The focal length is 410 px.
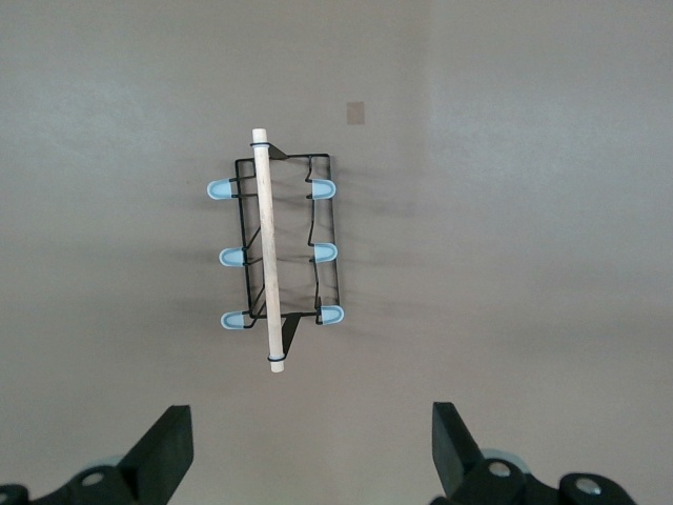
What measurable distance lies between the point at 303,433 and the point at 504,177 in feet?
1.598

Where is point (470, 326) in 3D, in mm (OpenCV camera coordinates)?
(195, 104, 605)

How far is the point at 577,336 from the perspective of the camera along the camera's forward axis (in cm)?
60.8

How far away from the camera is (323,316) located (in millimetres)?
556

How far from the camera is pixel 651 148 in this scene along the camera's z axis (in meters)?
0.564

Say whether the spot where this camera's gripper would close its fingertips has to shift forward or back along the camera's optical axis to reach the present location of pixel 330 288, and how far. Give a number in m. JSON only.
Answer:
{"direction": "forward", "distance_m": 0.432}

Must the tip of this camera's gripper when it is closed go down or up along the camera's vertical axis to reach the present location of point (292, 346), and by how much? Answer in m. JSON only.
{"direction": "down", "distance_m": 0.072}

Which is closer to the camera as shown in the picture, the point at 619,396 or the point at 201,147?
the point at 201,147

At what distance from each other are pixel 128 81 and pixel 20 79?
14.6 centimetres

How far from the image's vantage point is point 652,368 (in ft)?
2.020

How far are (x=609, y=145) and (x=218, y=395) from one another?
2.213 ft

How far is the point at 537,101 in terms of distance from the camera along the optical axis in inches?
21.82

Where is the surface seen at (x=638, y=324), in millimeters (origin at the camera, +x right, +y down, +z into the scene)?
(448, 101, 605)

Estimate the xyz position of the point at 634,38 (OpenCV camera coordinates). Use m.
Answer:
(0.394, -0.292, 0.541)

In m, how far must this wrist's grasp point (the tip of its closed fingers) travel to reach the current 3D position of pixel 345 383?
0.474

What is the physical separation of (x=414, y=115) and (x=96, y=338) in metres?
0.568

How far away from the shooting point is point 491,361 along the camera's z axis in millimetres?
614

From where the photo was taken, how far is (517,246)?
0.586 meters

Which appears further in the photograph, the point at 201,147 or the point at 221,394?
the point at 221,394

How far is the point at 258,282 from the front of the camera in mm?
595

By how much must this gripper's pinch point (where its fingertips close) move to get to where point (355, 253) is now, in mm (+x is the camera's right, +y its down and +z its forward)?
(34, -68, 423)

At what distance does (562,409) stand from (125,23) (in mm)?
839

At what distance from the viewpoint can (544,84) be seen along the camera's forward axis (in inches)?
21.67

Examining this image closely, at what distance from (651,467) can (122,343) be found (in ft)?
2.774

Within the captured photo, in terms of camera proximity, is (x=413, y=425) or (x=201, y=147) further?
(x=413, y=425)
